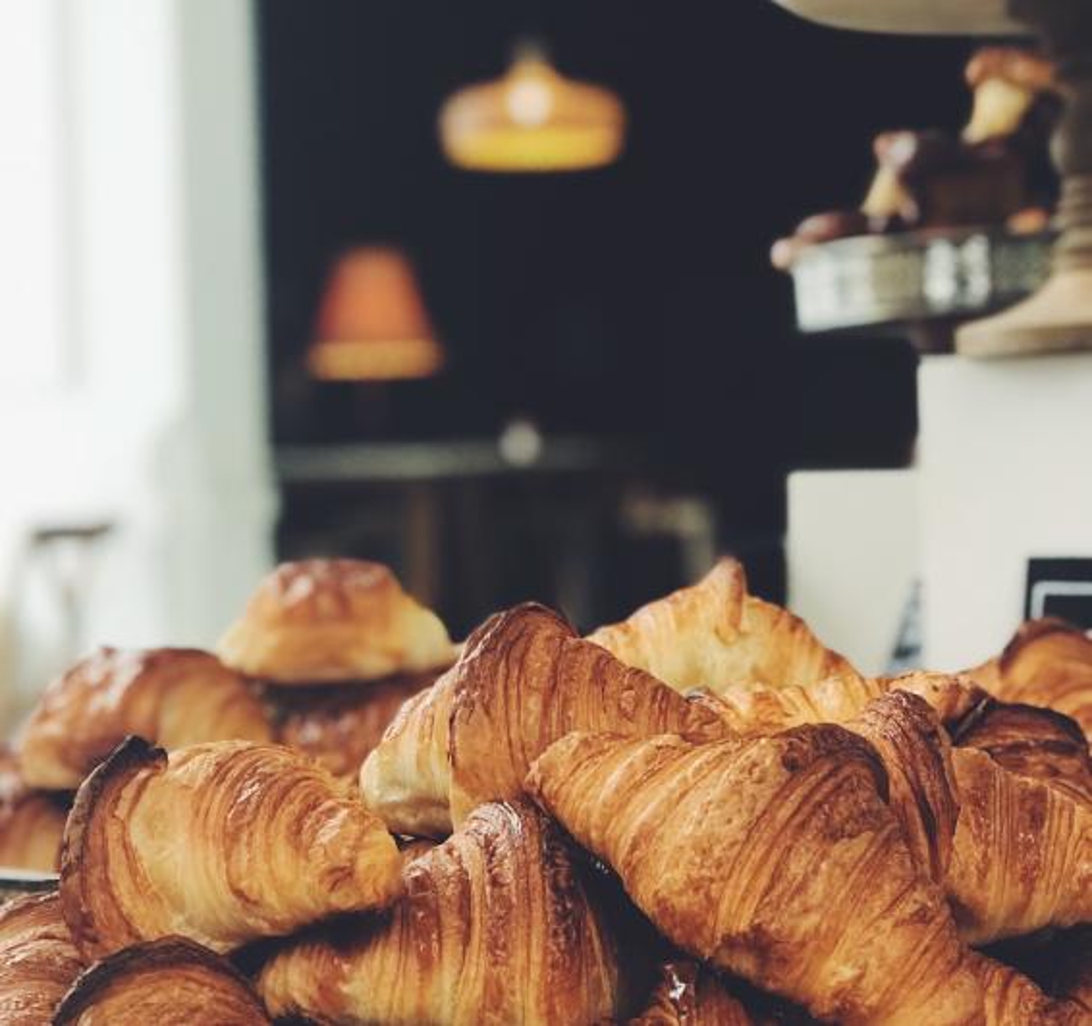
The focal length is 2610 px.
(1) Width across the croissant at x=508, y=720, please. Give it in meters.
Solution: 0.07 m.
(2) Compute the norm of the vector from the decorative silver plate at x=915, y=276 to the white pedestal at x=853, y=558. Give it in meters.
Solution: 0.18 m.
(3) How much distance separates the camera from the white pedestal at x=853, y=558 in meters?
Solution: 1.61 m.
